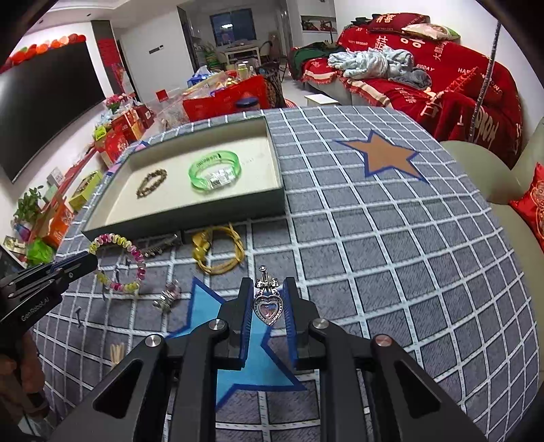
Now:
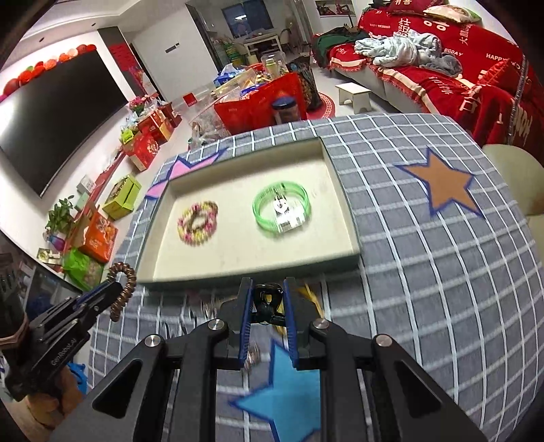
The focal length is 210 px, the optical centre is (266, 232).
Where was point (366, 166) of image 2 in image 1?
[305, 141]
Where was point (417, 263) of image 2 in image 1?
[348, 211]
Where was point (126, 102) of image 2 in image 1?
[104, 99]
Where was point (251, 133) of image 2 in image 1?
[208, 120]
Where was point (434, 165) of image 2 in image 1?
[375, 141]
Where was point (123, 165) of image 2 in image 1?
[93, 161]
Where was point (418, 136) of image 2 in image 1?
[363, 122]
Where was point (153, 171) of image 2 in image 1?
hidden
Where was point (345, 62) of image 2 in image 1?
[317, 74]
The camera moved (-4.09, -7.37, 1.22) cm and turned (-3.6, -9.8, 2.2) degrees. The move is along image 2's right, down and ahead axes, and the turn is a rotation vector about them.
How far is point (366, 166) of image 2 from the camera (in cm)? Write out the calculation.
In image 1: (305, 141)
Lens distortion: too large to triangulate
Estimated depth ≈ 28.3 cm
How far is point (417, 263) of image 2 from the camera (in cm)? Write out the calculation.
In image 1: (348, 211)
Lens distortion: too large to triangulate
Estimated depth ≈ 18.4 cm
